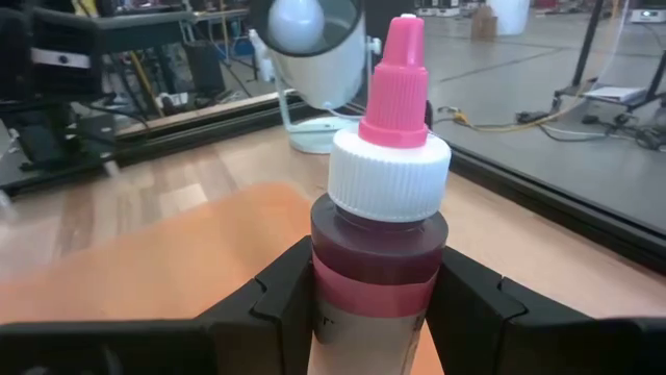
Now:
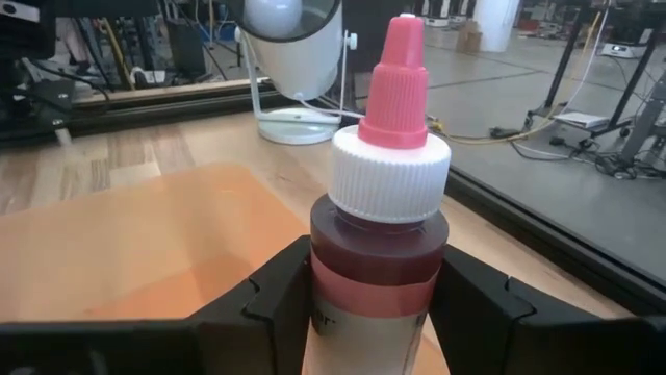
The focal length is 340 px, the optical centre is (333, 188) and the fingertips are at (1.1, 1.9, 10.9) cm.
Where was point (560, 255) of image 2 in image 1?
[615, 240]
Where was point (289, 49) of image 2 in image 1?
[315, 61]
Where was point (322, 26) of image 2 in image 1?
[346, 36]
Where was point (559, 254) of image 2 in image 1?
[614, 239]
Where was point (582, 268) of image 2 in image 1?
[641, 251]
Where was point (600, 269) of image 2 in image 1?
[659, 250]
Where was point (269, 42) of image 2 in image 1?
[295, 57]
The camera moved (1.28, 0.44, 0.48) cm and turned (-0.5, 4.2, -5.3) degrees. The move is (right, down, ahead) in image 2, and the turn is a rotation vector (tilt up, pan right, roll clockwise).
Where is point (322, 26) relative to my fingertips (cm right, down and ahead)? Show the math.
Match in image 1: (346, 36)
Lens distortion: small, but there's too little parallax to triangulate reliably
Depth by eye ~ 30.9 cm
Right of the camera ~ -1.1 cm
Down from the camera ~ -14.9 cm
From the fingertips = (right, down, depth) - fingertips = (-1.1, -14.9, 30.9) - (1.1, 1.9, 10.9) = (-2.2, -16.8, 20.0) cm
Between the fingers? no
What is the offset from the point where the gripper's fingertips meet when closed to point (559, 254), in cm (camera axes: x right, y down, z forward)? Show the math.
Match in image 1: (614, 239)
Lens distortion: small, but there's too little parallax to triangulate reliably
Depth by eye ~ 24.0 cm
Right of the camera ~ 16.1 cm
Down from the camera ~ 4.7 cm
From the fingertips = (right, down, depth) - fingertips = (16.1, 4.7, 24.0) - (1.1, 1.9, 10.9) = (15.0, 2.8, 13.1) cm
Between the fingers? no
